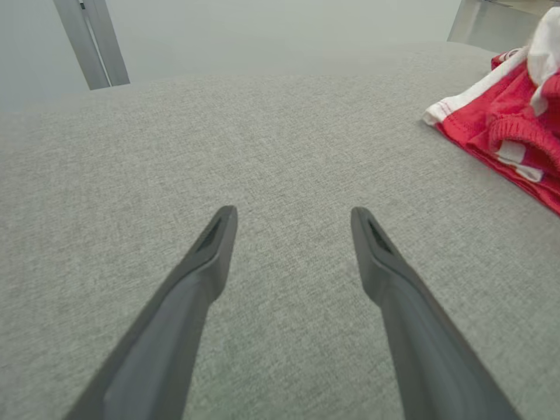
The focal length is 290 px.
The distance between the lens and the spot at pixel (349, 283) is 131 mm.
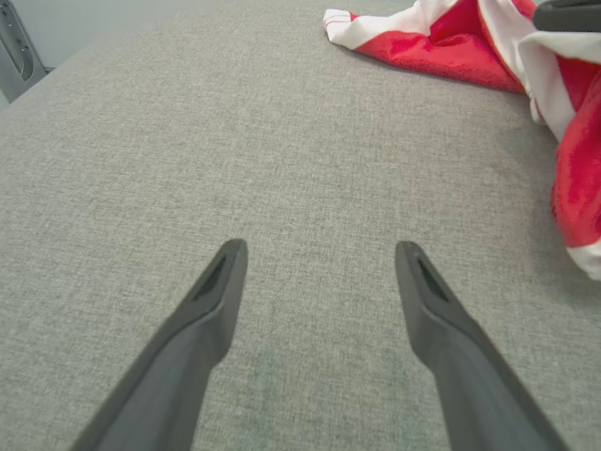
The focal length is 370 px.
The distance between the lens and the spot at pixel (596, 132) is 138 mm.
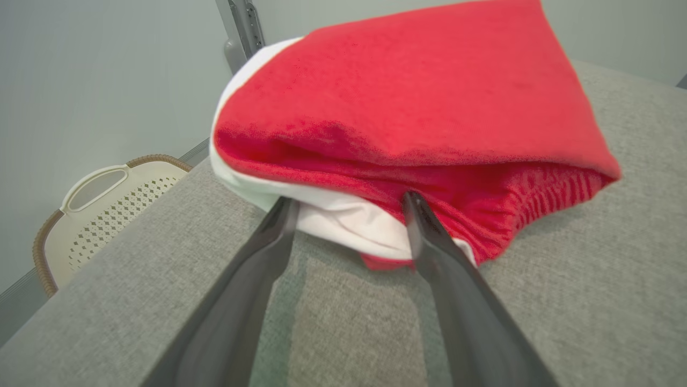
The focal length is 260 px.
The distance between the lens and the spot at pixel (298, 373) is 87 mm.
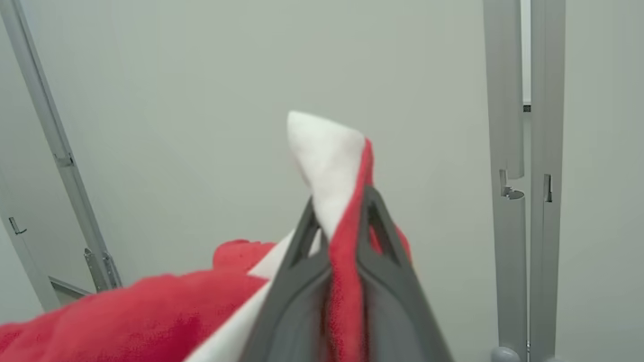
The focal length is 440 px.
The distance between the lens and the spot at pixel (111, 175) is 970 mm.
